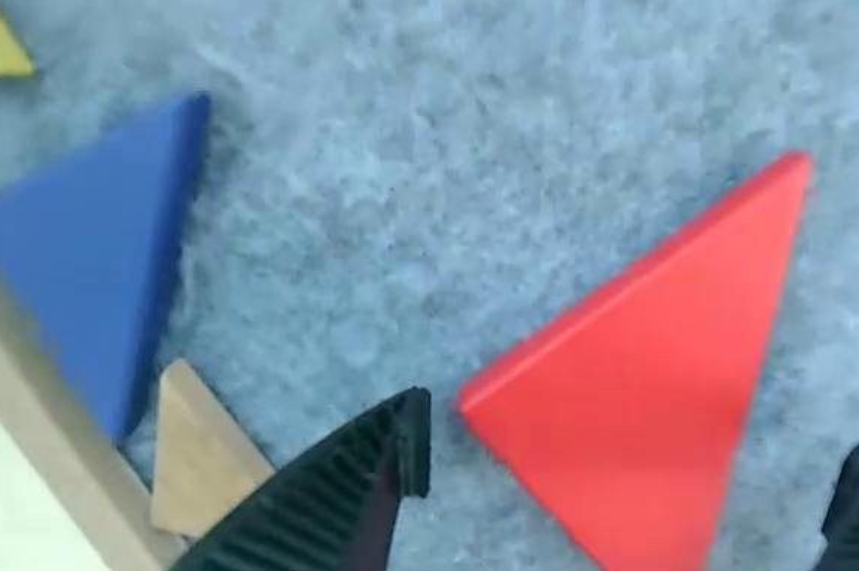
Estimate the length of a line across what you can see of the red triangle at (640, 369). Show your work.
True size ≈ 3.8 cm
Endpoints: (529, 338), (751, 400)
Size in pixels = √((751 − 529)² + (400 − 338)²) = 230 px
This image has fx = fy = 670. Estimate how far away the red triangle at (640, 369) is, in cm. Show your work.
Depth = focal length × true size ÷ size in pixels = 670 × 3.8 ÷ 230 = 11.1 cm
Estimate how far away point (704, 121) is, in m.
0.105
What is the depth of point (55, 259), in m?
0.111
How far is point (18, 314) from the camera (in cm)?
12.0
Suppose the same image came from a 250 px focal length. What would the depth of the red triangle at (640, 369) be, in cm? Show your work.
Depth = focal length × true size ÷ size in pixels = 250 × 3.8 ÷ 230 = 4.1 cm
